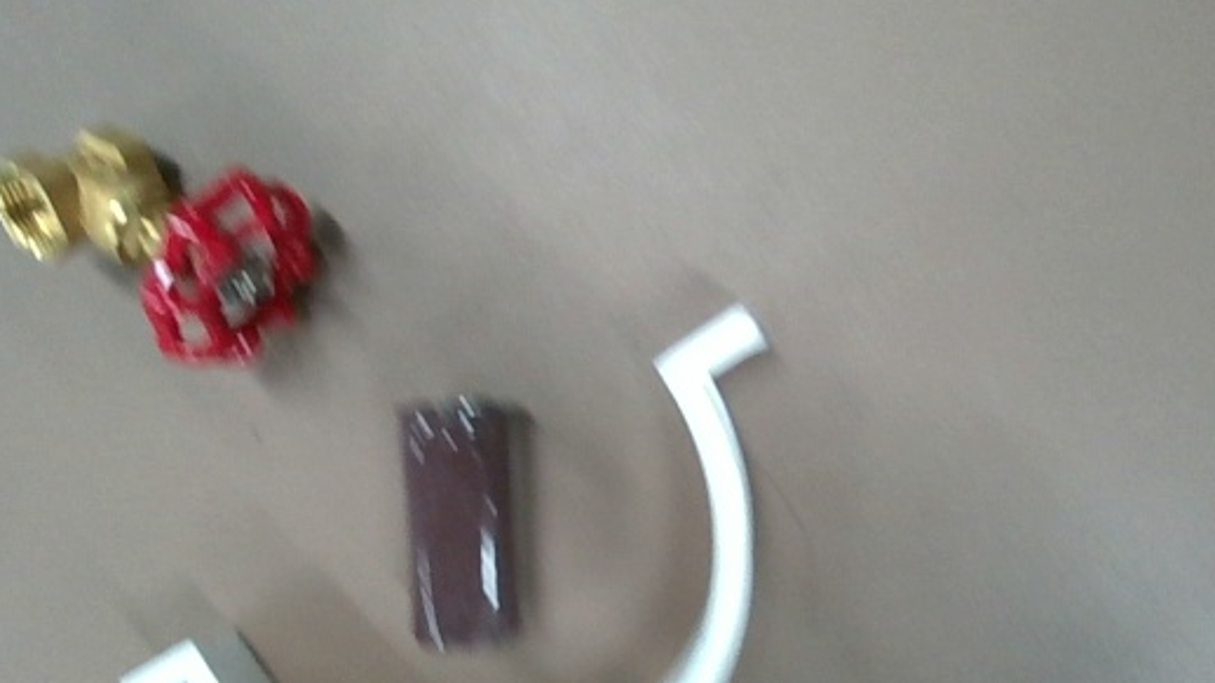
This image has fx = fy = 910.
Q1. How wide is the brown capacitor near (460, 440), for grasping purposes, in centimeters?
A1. 2.5 centimeters

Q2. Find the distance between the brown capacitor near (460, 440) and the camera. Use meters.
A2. 0.225 meters

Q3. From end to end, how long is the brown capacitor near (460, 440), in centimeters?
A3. 6.3 centimeters

